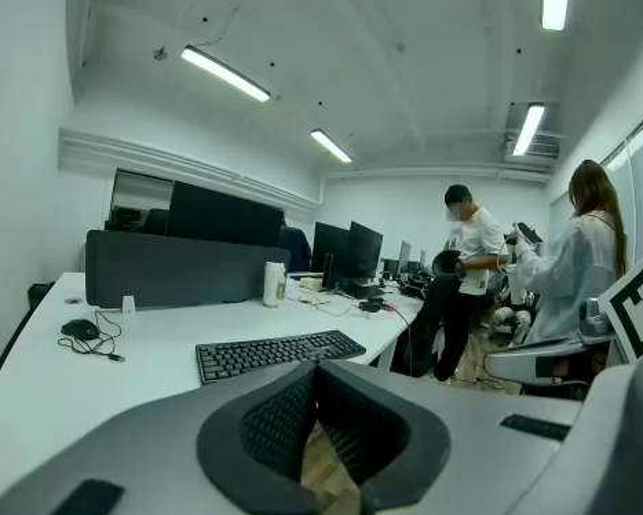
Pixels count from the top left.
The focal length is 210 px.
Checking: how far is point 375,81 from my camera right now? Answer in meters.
2.496

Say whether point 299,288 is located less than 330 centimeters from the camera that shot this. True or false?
True.

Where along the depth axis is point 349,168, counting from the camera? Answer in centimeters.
514.2

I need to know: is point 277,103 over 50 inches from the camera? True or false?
True.

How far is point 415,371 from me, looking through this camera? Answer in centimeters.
119.1

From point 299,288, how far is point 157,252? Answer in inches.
35.9

